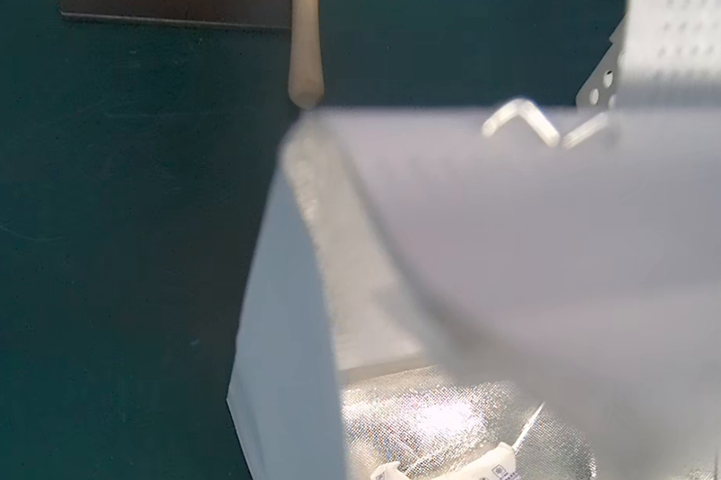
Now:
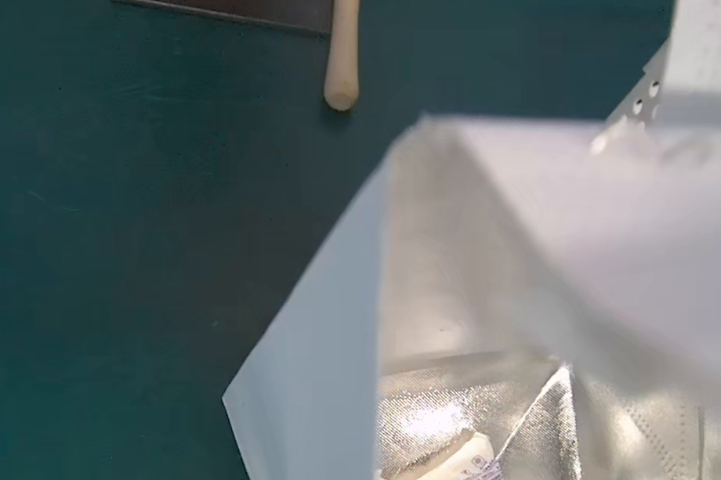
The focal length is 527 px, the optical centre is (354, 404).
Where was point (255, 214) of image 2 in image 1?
[228, 225]
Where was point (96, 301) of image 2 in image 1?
[73, 331]
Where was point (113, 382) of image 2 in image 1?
[97, 411]
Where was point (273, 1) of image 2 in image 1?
[229, 1]
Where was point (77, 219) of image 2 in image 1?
[47, 249]
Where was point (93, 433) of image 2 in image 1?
[82, 464]
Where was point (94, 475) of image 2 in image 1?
out of view
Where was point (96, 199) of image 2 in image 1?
[65, 226]
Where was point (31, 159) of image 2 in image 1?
out of view
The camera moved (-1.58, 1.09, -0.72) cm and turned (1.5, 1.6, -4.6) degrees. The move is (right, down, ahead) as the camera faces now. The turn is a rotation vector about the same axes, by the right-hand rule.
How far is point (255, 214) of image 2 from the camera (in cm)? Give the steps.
Match in image 1: (228, 225)
Lens distortion: small, but non-square pixels can throw off triangulation
Depth by eye ≈ 32.5 cm
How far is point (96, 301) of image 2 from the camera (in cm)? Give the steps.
Match in image 1: (73, 331)
Lens distortion: small
Without the rotation = (73, 331) rotated by (-1.5, -1.6, 4.6) degrees = (61, 321)
Shift in x = 61 − 96 = -35 px
Pixels from centre = 61 − 354 = -293 px
Depth = (focal length × move right − pixels from centre × move ahead) ÷ shift = (527 × (-1.58) − (-293) × (-0.72)) ÷ (-35) = (-832.66 − 210.96) ÷ (-35) = -1043.62 ÷ (-35) = 29.8 cm
